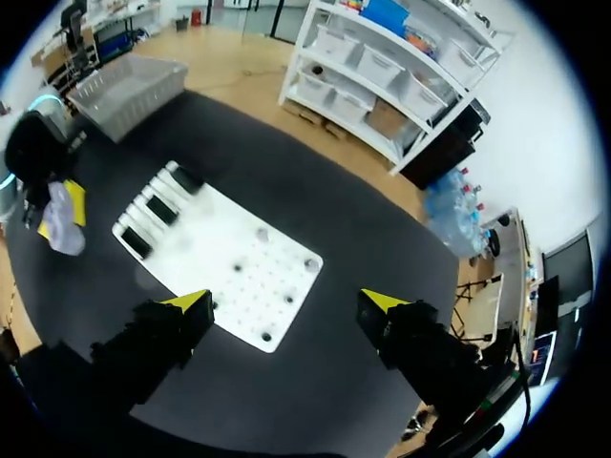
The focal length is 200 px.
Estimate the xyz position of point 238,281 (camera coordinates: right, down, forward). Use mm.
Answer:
(-73, 77, 253)

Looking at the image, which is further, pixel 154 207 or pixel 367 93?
pixel 367 93

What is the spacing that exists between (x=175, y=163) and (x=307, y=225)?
24.5 cm

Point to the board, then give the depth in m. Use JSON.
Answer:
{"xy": [220, 262], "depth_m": 0.255}

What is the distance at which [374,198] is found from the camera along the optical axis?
37.7 centimetres

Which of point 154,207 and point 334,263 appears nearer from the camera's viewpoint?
point 154,207

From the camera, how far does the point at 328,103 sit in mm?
1411

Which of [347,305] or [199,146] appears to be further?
[199,146]

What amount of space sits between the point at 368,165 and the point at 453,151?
744 millimetres

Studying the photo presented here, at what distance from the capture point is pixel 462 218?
3.576 ft

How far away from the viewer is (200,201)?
27.7cm

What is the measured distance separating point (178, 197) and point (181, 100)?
272 mm

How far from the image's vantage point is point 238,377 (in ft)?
0.675

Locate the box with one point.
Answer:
(124, 81)

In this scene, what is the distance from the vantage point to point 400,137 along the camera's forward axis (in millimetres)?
1548

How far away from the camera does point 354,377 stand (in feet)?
0.791

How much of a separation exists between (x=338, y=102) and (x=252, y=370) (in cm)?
159.4

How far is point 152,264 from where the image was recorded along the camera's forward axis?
8.89 inches

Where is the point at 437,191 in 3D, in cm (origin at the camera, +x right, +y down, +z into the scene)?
(126.4, -27.6, 142.7)
